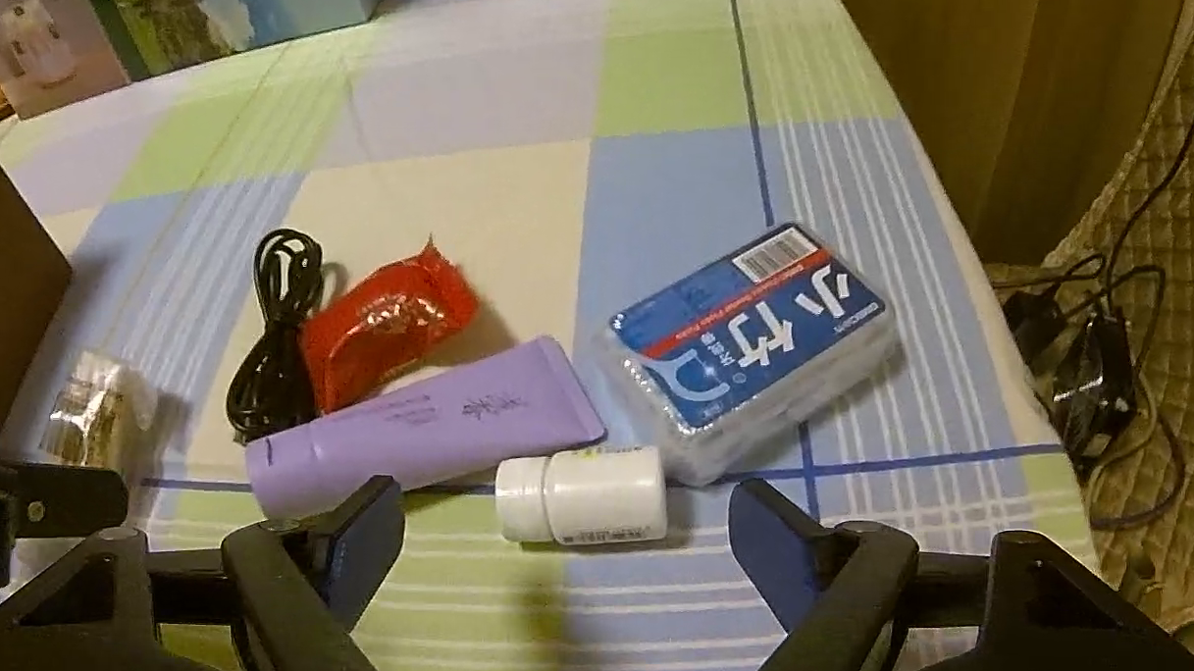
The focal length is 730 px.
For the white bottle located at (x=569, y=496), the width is 2.8 centimeters.
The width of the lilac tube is 3.3 centimeters.
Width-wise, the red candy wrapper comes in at 3.5 centimeters.
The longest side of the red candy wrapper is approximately 6.6 centimeters.
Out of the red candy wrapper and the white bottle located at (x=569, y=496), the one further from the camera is the red candy wrapper.
